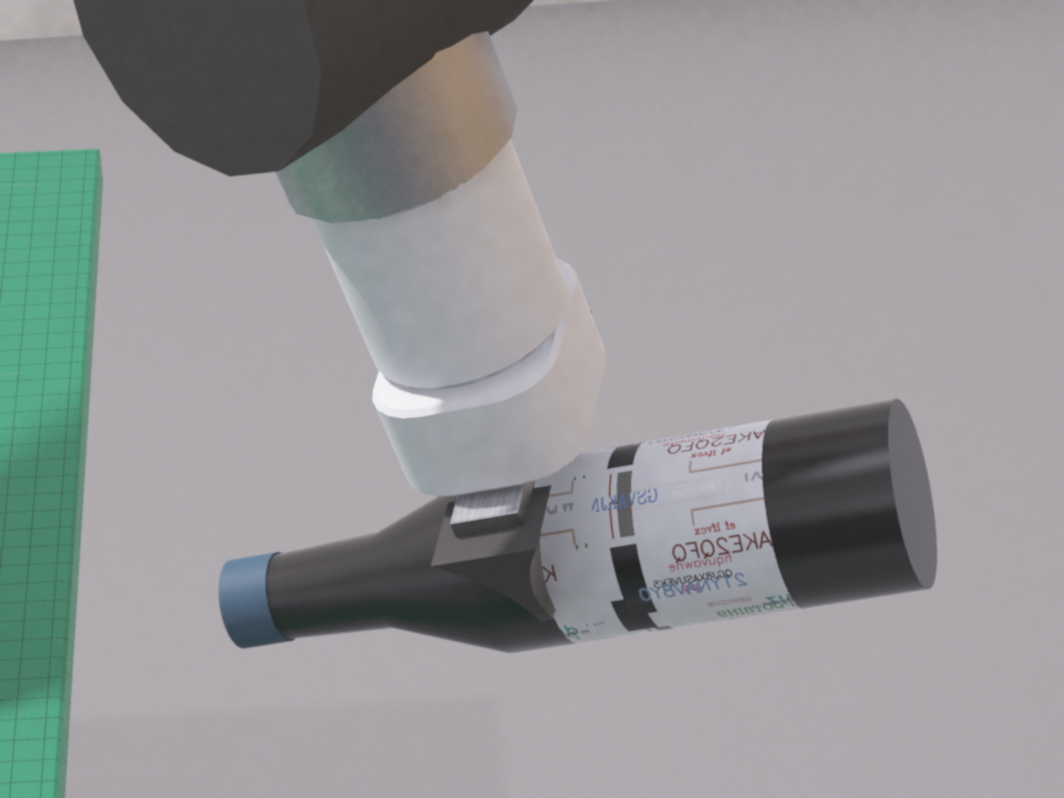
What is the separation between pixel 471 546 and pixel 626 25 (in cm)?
272.6

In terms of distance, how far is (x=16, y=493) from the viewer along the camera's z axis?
1583 mm

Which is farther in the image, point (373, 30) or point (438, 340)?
point (438, 340)

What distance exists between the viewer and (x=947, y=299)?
10.313 ft

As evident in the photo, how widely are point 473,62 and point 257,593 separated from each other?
0.723ft

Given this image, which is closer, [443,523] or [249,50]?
[249,50]

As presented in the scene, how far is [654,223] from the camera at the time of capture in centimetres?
325.5

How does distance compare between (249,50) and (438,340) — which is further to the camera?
(438,340)

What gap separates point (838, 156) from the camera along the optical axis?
3360 mm

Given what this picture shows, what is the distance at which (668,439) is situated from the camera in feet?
3.147

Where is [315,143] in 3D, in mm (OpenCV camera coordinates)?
(-59, -70, 831)

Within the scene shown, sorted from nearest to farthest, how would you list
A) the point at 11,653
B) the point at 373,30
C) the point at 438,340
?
the point at 373,30
the point at 438,340
the point at 11,653

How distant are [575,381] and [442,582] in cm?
8.8

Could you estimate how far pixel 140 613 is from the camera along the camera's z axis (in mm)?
2756

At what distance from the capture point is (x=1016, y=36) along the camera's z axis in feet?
11.695

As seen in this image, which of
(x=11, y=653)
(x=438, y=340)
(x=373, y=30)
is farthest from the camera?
(x=11, y=653)

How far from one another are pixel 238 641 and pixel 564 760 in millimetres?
1623

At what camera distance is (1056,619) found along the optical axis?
274.7 centimetres

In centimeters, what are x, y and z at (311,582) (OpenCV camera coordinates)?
(-7.2, 6.0, 98.8)

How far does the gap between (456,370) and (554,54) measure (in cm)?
266.6

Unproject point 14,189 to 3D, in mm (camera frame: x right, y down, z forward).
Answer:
(-309, -125, 1812)

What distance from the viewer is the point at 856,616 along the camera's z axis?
2.750 meters

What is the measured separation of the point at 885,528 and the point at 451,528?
0.429ft
